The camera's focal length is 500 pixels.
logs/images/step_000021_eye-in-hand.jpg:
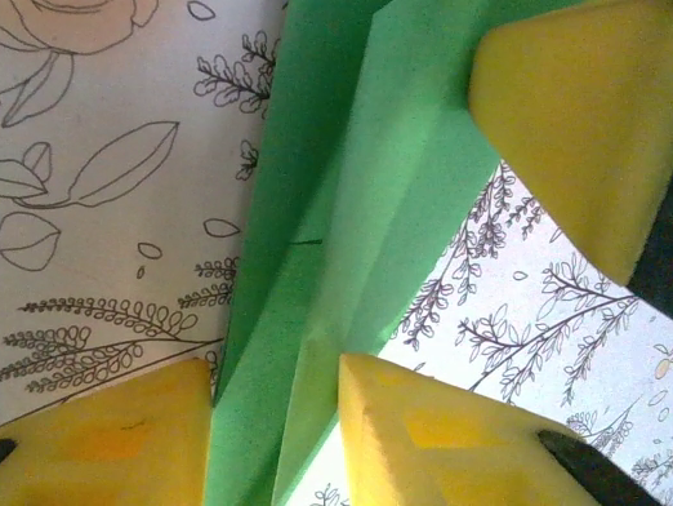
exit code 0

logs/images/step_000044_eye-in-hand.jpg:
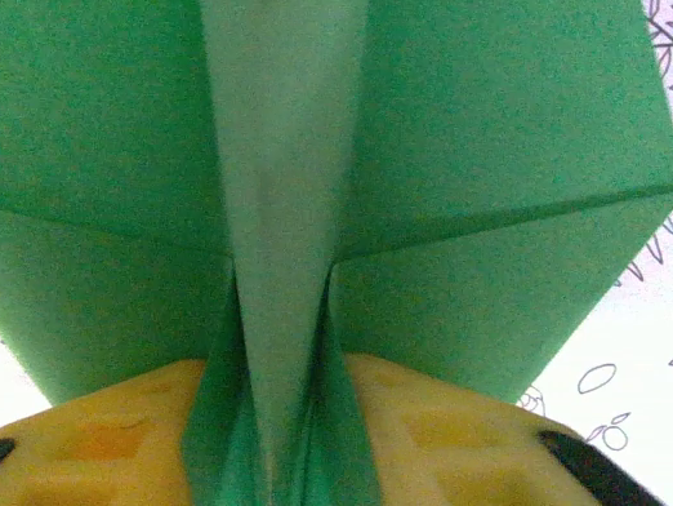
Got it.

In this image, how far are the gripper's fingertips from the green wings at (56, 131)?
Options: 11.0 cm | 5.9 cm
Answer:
5.9 cm
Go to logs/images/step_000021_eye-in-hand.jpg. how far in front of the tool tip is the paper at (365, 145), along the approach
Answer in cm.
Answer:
2.0 cm
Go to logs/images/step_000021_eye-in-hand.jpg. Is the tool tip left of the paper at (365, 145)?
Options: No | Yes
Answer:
Yes
